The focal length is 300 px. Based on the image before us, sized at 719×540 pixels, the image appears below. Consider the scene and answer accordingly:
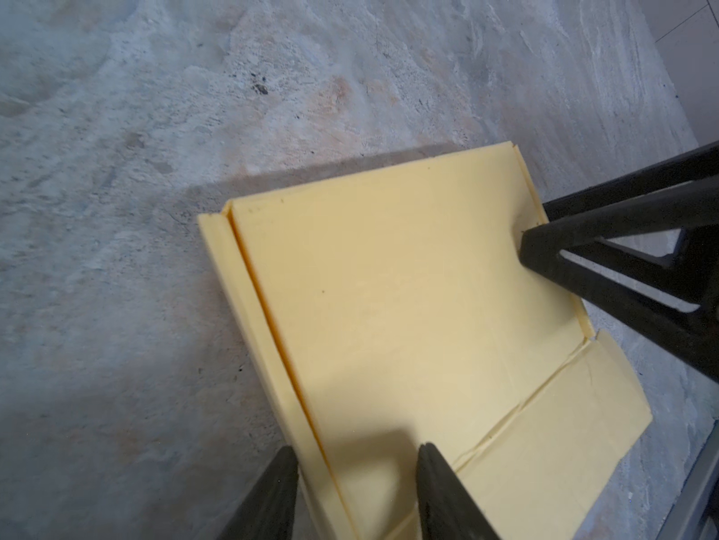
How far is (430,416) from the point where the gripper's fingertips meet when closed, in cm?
2.9

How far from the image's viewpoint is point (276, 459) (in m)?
0.082

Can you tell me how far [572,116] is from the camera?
289 mm

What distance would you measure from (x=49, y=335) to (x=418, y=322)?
0.121 meters

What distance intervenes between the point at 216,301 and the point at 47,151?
0.244 feet

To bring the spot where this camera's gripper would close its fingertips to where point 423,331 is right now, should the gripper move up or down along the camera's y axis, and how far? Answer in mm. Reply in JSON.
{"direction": "up", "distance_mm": 35}

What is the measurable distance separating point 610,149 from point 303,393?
37.7cm

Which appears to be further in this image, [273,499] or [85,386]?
[85,386]

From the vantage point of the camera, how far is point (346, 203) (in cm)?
10.4

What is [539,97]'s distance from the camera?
0.269 meters

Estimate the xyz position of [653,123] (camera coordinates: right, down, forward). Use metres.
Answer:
(0.354, -0.164, 0.376)

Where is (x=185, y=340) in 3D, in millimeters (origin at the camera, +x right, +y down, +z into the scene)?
(-65, 25, 110)

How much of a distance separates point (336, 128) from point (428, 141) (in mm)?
64

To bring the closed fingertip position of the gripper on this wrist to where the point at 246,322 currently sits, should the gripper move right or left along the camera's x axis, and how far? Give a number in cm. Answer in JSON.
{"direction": "left", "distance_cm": 2.9}

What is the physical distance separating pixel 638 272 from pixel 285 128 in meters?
0.187

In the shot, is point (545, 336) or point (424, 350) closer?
point (424, 350)

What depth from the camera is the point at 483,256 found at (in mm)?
130

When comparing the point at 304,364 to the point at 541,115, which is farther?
the point at 541,115

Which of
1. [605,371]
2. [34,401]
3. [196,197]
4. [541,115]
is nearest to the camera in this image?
[34,401]

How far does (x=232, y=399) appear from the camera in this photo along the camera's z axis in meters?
0.112

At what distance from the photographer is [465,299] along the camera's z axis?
0.394 ft

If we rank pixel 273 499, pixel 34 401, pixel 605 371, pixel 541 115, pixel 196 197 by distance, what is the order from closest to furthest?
pixel 273 499 < pixel 34 401 < pixel 196 197 < pixel 605 371 < pixel 541 115

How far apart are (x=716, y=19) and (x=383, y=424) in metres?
0.715

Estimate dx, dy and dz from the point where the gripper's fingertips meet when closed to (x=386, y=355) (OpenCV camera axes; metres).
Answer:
(0.011, -0.029, 0.007)

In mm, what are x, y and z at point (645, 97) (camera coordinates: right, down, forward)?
(351, -196, 384)

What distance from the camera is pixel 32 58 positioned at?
4.43 inches

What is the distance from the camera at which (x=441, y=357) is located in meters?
0.108
